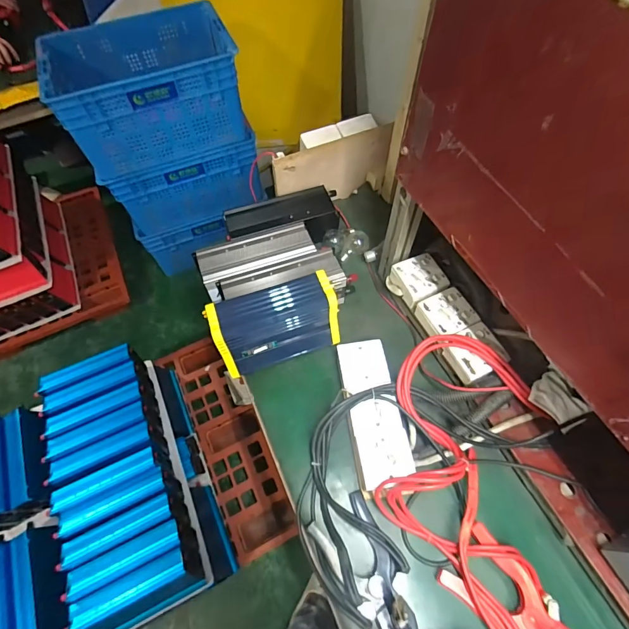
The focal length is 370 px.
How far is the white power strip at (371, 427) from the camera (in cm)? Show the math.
Opposite edges: (355, 341), (386, 480)
Real size ≈ 25.6 cm
Apparent size = √((386 − 355)² + (480 − 341)²) = 142 px
Distance from the camera = focal length × real size ÷ apparent size = 370 × 25.6 ÷ 142 = 66.7 cm
